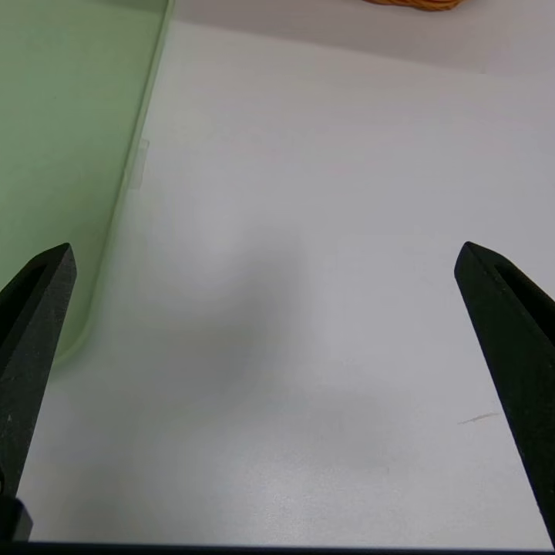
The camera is 25.2 centimeters above the table.
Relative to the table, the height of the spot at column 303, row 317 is 0.0 centimeters.
